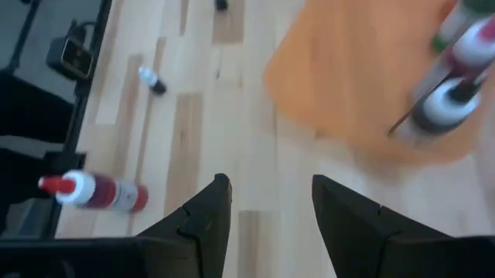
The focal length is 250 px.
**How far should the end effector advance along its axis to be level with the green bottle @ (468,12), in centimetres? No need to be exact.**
18

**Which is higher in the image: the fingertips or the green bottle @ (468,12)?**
the green bottle @ (468,12)

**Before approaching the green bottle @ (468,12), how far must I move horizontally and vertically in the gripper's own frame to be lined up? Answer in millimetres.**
202 to the right, 88 up

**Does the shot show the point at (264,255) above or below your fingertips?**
below

